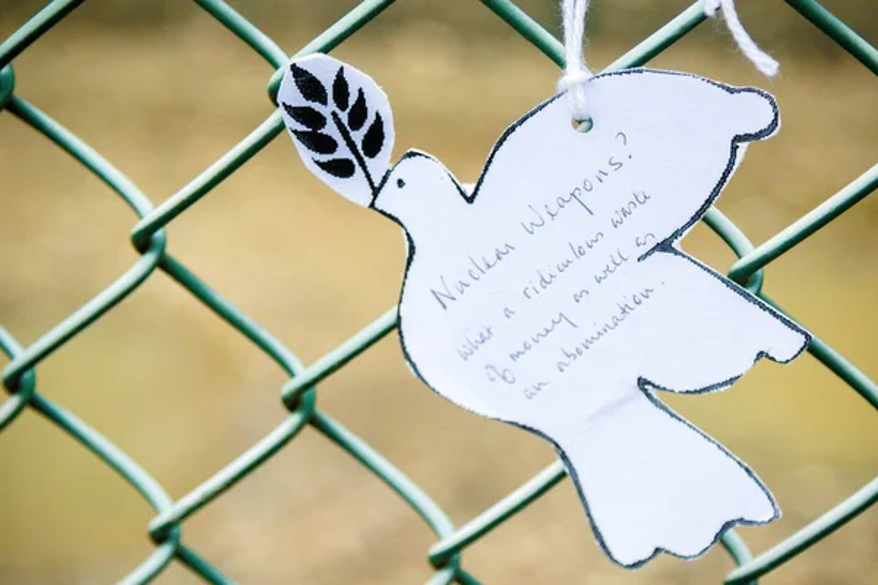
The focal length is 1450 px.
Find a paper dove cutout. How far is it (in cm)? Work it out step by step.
Pixel: (572, 282)
Opposite edges: (331, 59), (766, 519)
Size in pixels = √((766 − 331)² + (519 − 59)²) = 633 px
Real size ≈ 14.9 cm
Depth = focal length × real size ÷ size in pixels = 1450 × 14.9 ÷ 633 = 34.1 cm
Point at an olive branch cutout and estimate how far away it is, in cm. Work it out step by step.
Pixel: (338, 125)
Opposite edges: (305, 57), (375, 195)
Size in pixels = √((375 − 305)² + (195 − 57)²) = 155 px
Real size ≈ 3.5 cm
Depth = focal length × real size ÷ size in pixels = 1450 × 3.5 ÷ 155 = 32.7 cm
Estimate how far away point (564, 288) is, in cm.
34.0
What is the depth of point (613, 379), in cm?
34.3
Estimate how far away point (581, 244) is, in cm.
33.8
